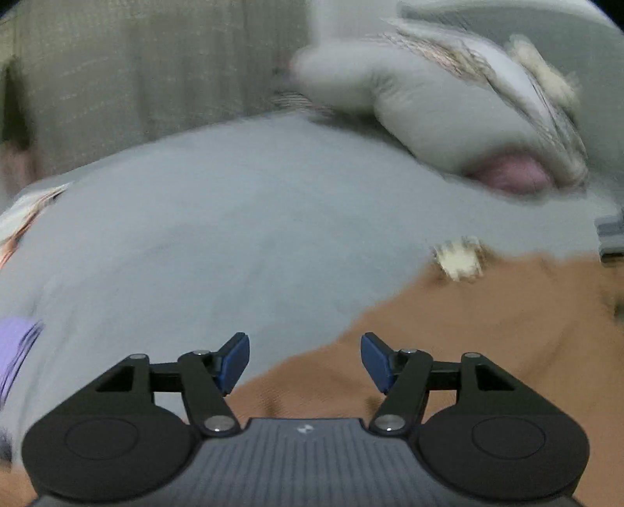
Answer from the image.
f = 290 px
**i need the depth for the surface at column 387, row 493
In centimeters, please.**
Around 3.5 centimeters.

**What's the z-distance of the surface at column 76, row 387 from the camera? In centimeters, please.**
Roughly 21.9 centimeters from the viewpoint.

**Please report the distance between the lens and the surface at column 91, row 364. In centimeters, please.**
Close to 24.4 centimeters.

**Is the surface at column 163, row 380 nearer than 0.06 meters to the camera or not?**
No.

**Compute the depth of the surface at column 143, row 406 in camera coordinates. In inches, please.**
2.3 inches from the camera.

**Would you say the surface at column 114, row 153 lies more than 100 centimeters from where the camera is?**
Yes.

